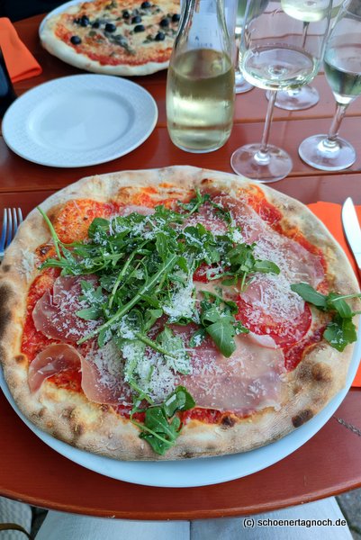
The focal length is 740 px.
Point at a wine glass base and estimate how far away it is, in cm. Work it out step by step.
Pixel: (261, 163)
Edge pixels: (230, 159), (292, 166)
Apparent span = sqrt((292 - 230)^2 + (166 - 159)^2) = 62 px
True span: about 7.1 cm
Distance from the camera = focal length * true span / apparent span = 740 * 7.1 / 62 = 84.7 cm
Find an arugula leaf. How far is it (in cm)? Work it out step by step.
Pixel: (165, 420)
Edge pixels: (148, 443), (185, 389)
Apparent span = sqrt((185 - 148)^2 + (443 - 389)^2) = 65 px
True span: about 5.3 cm
Distance from the camera = focal length * true span / apparent span = 740 * 5.3 / 65 = 60.3 cm
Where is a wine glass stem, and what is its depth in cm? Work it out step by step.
Pixel: (266, 128)
Edge pixels: (261, 160), (274, 90)
Apparent span = sqrt((274 - 261)^2 + (160 - 90)^2) = 71 px
True span: about 8.3 cm
Distance from the camera = focal length * true span / apparent span = 740 * 8.3 / 71 = 86.5 cm
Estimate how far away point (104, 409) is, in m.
0.625
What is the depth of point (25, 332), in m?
0.676
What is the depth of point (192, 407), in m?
0.613
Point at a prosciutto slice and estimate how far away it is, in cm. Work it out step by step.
Pixel: (233, 375)
Edge pixels: (176, 376), (281, 383)
Apparent span = sqrt((281 - 176)^2 + (383 - 376)^2) = 105 px
True span: about 9.0 cm
Distance from the camera = focal length * true span / apparent span = 740 * 9.0 / 105 = 63.4 cm
